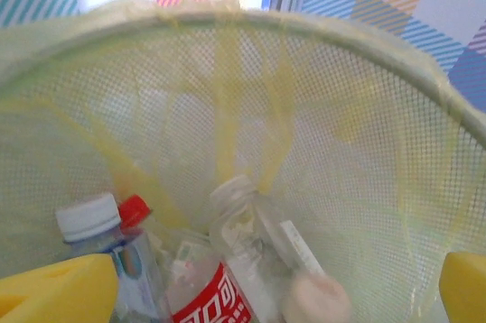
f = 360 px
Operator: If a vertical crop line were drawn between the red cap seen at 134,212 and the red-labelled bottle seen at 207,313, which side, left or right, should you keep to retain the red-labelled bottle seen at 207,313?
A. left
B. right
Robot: B
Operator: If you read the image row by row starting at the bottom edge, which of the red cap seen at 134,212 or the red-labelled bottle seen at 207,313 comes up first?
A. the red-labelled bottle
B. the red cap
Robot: A
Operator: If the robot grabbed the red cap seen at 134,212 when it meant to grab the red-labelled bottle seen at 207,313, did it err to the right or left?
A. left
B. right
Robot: A
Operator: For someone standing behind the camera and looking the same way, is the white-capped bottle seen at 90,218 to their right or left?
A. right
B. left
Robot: B
